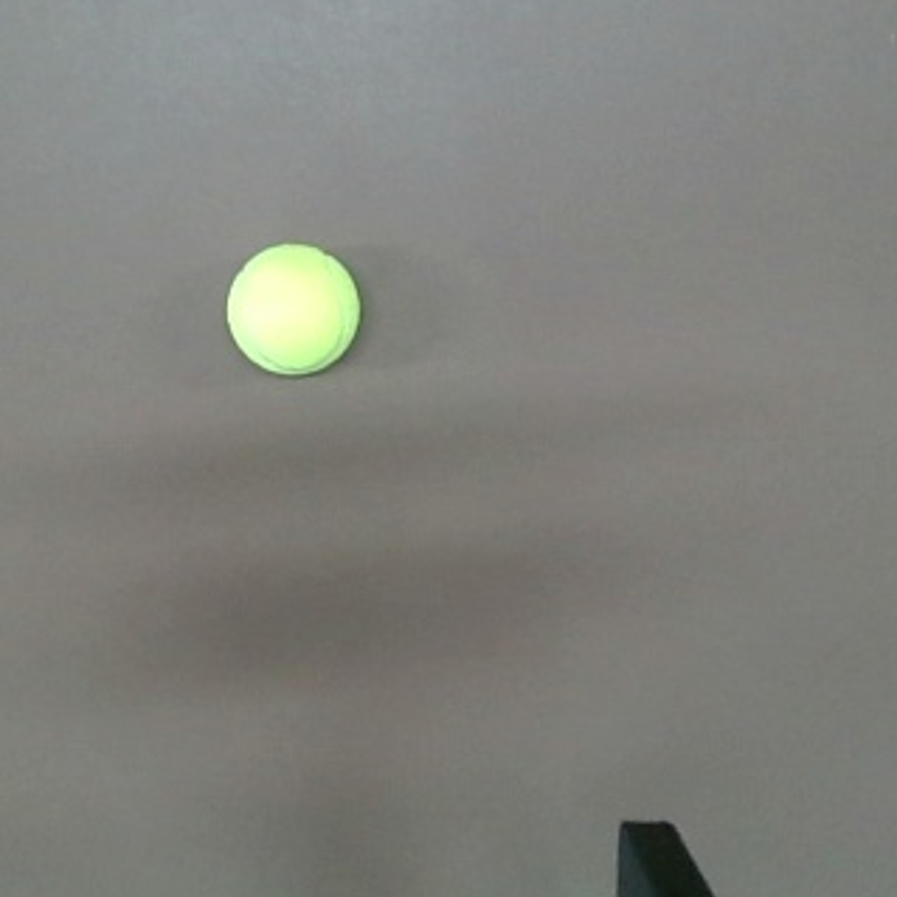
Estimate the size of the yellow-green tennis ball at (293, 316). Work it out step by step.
Real span ≈ 6.4 cm
Endpoints: (293, 246), (293, 375)
Span in the image = 375 - 246 = 129 px
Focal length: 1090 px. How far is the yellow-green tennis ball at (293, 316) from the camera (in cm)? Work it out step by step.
Depth = focal length · real span / span in the image = 1090 · 6.4 / 129 = 54.1 cm
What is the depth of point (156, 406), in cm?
59.2
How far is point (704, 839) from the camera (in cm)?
65.4
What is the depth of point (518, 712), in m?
0.635
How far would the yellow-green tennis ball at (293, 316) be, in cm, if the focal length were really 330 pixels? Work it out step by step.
Depth = focal length · real span / span in the image = 330 · 6.4 / 129 = 16.4 cm
